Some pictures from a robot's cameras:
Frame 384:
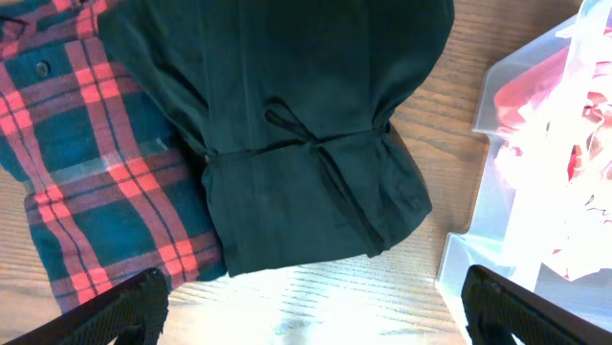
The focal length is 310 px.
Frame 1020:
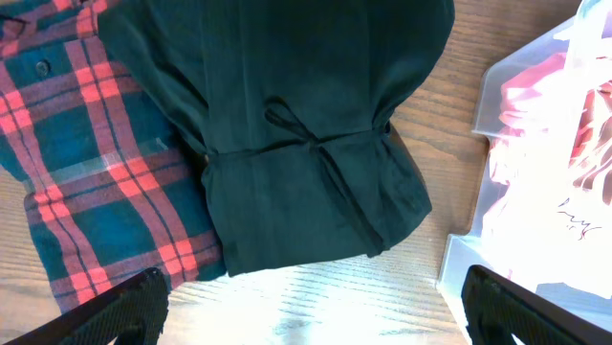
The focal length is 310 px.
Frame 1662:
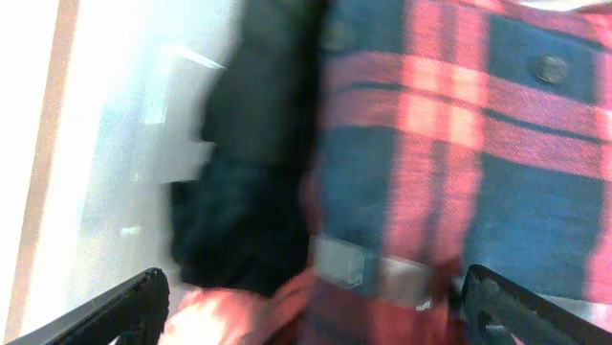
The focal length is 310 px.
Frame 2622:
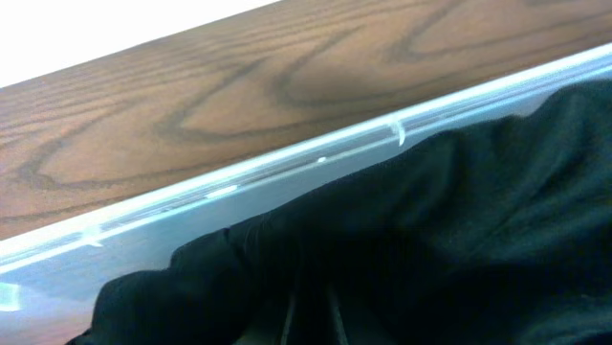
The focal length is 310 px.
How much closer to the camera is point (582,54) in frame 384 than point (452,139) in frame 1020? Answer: 13.8 cm
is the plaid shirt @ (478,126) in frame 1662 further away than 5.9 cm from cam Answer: yes
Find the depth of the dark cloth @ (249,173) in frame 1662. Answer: approx. 20.4 cm
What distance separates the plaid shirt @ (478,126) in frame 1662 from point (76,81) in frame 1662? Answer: approx. 38.7 cm
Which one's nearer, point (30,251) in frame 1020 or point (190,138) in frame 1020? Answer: point (190,138) in frame 1020
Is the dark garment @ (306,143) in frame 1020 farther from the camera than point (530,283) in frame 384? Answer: yes
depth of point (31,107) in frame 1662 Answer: approx. 34.0 cm
